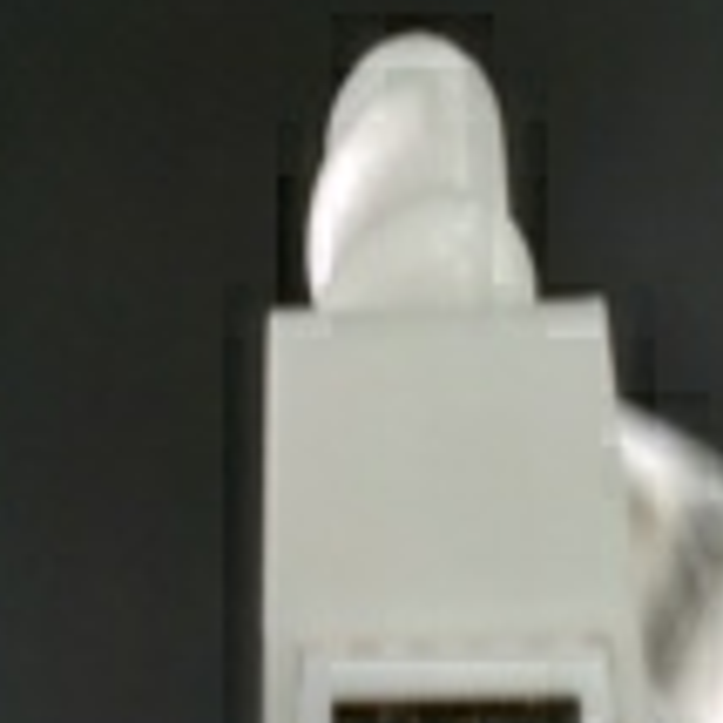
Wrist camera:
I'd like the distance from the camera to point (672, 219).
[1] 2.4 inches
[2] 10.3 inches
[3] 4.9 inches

2

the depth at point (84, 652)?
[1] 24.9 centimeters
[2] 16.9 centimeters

1

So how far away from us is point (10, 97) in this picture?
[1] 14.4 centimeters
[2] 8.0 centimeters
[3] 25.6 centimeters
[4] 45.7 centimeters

3

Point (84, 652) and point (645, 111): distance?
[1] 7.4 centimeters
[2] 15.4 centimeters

2

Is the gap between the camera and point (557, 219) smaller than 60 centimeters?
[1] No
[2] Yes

2

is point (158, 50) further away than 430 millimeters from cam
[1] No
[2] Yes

1

